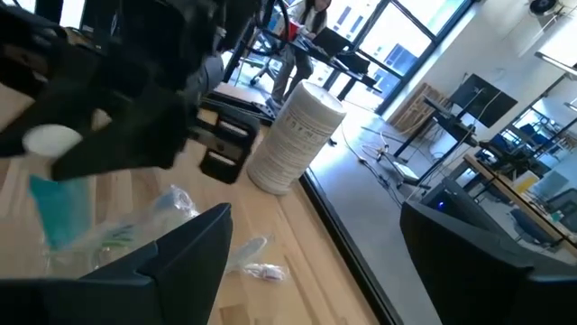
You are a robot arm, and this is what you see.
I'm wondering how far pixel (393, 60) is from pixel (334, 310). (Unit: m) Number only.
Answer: 4.9
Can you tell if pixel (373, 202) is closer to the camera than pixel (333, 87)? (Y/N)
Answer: Y
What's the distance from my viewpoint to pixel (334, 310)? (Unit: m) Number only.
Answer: 0.5
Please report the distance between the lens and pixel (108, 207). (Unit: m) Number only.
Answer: 0.4
